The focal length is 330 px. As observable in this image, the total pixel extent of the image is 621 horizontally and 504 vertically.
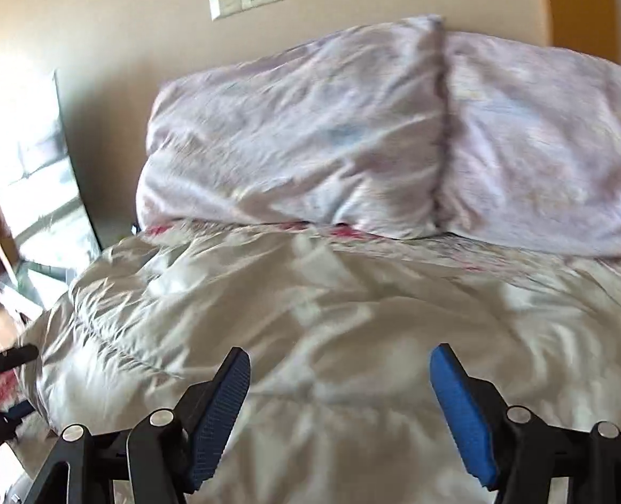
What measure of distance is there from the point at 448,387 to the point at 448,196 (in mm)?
400

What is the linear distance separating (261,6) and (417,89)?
41.3 cm

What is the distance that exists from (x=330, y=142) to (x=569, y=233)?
377mm

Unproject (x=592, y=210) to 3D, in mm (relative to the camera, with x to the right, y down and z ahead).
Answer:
(385, -64, 328)

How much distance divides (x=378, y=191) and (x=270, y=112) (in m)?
0.238

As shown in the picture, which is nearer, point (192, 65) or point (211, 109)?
point (211, 109)

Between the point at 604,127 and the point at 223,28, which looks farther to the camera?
the point at 223,28

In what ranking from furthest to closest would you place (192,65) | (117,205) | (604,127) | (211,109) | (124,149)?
(117,205) > (124,149) > (192,65) > (211,109) > (604,127)

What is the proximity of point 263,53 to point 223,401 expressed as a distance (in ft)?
2.302

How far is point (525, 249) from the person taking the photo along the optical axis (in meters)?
0.383

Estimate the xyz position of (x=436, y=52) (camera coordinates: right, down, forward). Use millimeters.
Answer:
(190, -319, 422)

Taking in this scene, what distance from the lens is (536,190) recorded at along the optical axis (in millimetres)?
366

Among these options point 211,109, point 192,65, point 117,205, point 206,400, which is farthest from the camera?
point 117,205

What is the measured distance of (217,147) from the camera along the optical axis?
0.579 meters

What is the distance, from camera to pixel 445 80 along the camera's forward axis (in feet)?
1.388

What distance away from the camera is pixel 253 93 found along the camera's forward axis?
0.529 meters

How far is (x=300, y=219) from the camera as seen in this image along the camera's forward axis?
20.23 inches

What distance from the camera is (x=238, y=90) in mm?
545

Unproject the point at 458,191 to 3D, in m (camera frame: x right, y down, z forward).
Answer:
(0.209, -0.088, 0.429)

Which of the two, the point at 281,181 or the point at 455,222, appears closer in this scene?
the point at 455,222

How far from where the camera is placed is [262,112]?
0.529m

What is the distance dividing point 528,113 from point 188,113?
1.982 feet

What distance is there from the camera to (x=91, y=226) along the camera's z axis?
924 mm
